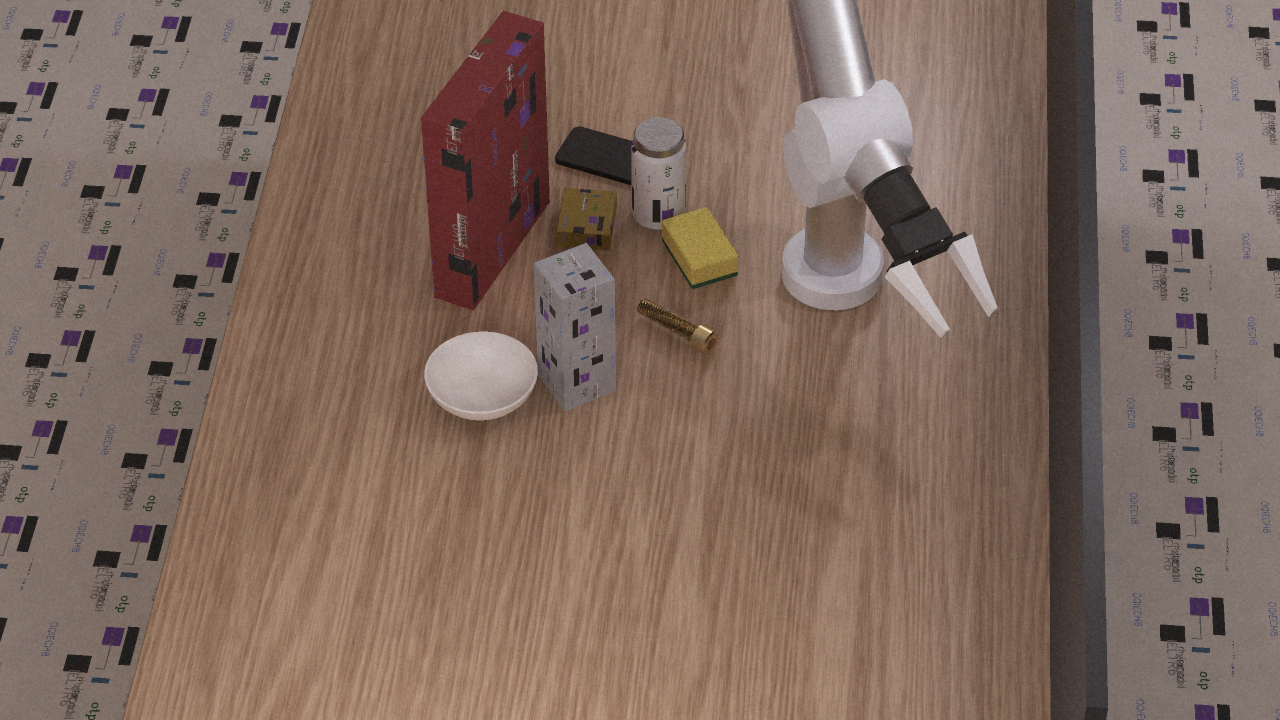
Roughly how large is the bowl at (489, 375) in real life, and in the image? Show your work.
Real span ≈ 12.9 cm
Edge pixels: (424, 375), (536, 375)
Span in the image = 536 - 424 = 112 px
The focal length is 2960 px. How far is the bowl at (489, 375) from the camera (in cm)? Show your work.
Distance = focal length * real span / span in the image = 2960 * 12.9 / 112 = 340.9 cm
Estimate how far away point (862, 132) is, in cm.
321.9
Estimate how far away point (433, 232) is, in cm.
345.0
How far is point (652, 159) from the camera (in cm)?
352.6
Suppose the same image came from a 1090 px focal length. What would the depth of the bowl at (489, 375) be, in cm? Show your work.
Distance = focal length * real span / span in the image = 1090 * 12.9 / 112 = 125.5 cm
